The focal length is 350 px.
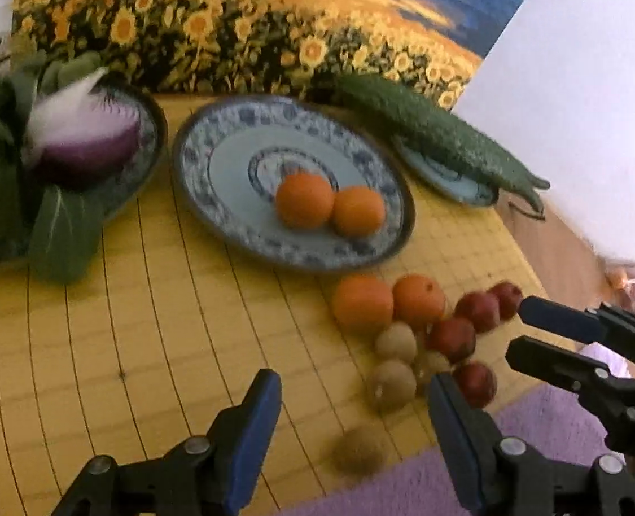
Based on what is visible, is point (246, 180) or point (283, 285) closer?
point (283, 285)

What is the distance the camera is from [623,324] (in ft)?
0.467

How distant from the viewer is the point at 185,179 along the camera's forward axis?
189 millimetres

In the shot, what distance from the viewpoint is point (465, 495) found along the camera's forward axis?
0.205 feet

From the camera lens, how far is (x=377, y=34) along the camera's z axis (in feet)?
0.944

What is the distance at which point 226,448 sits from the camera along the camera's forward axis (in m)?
0.071

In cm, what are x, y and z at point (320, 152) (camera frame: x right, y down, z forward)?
(0.2, -8.5, 27.0)

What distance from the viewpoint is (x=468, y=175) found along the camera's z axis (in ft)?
1.124

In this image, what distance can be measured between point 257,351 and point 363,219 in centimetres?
10.1

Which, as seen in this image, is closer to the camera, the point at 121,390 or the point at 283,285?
the point at 121,390

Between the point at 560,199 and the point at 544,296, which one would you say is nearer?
the point at 544,296

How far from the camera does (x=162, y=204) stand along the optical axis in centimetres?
19.3

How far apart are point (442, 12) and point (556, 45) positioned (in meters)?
0.179

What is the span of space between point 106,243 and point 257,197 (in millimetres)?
97

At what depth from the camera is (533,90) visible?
36.4 centimetres

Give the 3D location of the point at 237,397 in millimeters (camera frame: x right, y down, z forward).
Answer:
(-38, 64, 149)

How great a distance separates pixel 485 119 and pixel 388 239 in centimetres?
33.1

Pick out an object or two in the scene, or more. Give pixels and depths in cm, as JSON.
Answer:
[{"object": "blue-and-white plate", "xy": [232, 158], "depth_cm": 22.9}, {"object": "halved red onion", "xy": [86, 135], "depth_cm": 13.3}, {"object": "yellow grid mat", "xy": [142, 345], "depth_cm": 14.5}]
